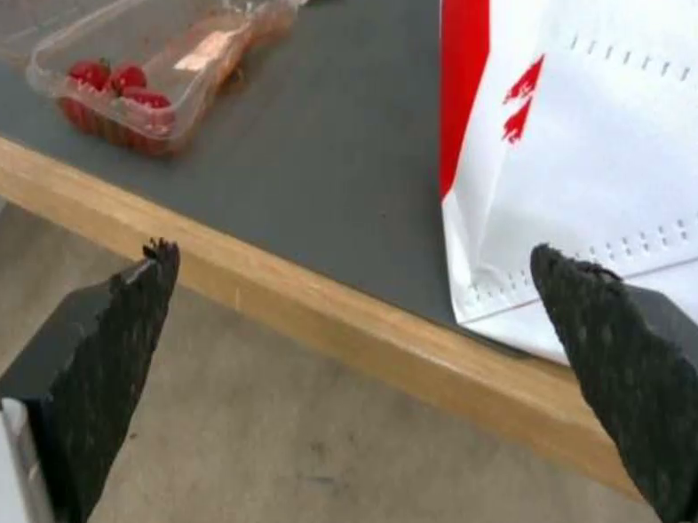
Give an estimate of the distance between the point at column 298, row 164 and the point at column 223, row 326. Report lengths in centimeters. -> Straight line: 93.9 cm.
I want to know how far the point at column 124, row 477 is from the camera. Report lengths in centimeters. -> It's roughly 88.1 cm from the lens.
the point at column 223, row 326 or the point at column 298, row 164 nearer to camera -> Closer: the point at column 298, row 164
Looking at this photo, what's the depth of the point at column 362, row 162 (centimeters)? -> 26.5 cm from the camera.
Is the point at column 193, row 108 more than 50 cm from where the picture was taken? Return a boolean. -> False
